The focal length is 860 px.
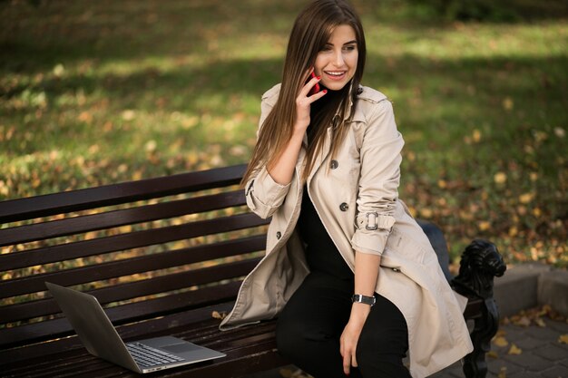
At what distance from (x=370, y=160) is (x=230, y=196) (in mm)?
932

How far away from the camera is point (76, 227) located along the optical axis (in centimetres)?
397

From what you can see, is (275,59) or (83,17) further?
(83,17)

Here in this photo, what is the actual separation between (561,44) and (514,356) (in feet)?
30.3

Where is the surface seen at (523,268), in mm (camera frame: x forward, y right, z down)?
(5754, 1611, 536)

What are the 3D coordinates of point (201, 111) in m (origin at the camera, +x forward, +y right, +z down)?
(10.05, -0.96, -0.92)

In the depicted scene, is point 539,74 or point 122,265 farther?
point 539,74

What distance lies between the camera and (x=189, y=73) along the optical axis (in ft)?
38.4

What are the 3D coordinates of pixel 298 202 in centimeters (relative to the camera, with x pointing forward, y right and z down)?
(377, 6, 6)

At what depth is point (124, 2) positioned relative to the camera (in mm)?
16828

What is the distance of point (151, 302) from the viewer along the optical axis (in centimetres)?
416

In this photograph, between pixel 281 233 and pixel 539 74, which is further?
pixel 539 74

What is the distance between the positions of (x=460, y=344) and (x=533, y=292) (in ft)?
6.95

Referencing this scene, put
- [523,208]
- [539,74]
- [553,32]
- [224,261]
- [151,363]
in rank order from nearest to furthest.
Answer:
[151,363], [224,261], [523,208], [539,74], [553,32]

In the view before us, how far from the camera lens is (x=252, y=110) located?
33.0ft

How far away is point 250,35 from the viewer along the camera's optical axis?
13961mm

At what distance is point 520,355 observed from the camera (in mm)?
5133

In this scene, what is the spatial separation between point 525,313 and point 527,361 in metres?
0.67

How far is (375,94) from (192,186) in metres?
1.07

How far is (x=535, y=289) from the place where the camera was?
18.7 feet

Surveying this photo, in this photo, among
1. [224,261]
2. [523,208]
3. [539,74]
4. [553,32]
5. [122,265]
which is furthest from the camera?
[553,32]

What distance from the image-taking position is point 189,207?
4.26 meters

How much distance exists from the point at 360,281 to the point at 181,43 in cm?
1045
